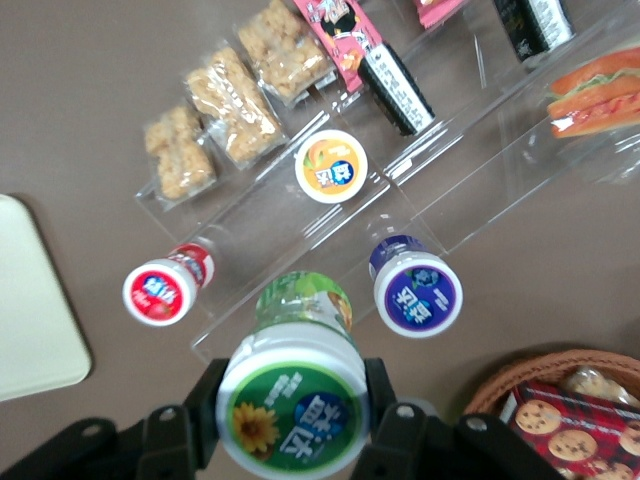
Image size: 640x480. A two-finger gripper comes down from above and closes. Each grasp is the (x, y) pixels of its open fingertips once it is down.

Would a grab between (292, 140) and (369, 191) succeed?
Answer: Yes

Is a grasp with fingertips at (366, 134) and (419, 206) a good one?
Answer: No

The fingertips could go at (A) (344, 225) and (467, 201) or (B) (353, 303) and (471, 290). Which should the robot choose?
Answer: B

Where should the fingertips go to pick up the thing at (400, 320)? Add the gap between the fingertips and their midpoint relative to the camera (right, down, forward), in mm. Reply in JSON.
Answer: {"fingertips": [[363, 308], [459, 257]], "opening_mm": 77, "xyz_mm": [62, 30, 275]}

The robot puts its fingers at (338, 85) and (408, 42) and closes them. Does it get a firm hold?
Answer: Yes

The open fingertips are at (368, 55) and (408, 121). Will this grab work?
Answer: No

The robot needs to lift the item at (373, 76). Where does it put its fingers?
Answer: [[368, 114], [418, 77]]

